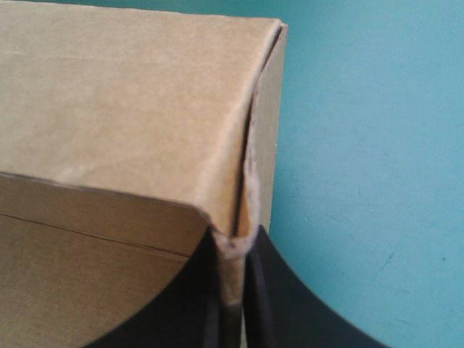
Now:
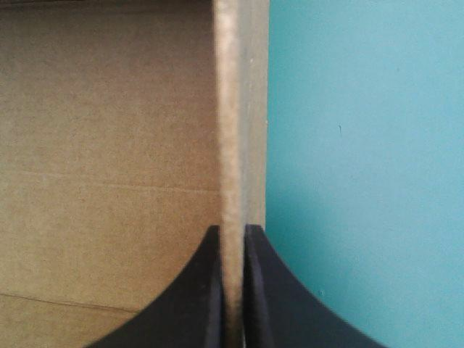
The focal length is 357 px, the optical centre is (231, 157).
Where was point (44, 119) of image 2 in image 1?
out of view
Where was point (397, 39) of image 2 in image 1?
out of view
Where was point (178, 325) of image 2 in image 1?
on the gripper
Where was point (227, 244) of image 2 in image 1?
moved
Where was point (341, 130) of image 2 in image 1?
out of view
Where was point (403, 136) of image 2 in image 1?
out of view
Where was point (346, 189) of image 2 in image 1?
out of view
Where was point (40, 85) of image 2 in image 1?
out of view
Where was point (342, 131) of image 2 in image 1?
out of view
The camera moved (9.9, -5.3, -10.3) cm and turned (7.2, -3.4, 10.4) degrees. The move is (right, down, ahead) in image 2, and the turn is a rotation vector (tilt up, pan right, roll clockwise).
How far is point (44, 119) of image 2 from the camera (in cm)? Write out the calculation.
Same point in image 1: out of view, so can't triangulate
Depth ≈ 18.7 cm
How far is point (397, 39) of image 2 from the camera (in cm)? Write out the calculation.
Same point in image 1: out of view, so can't triangulate
Depth ≈ 39.9 cm
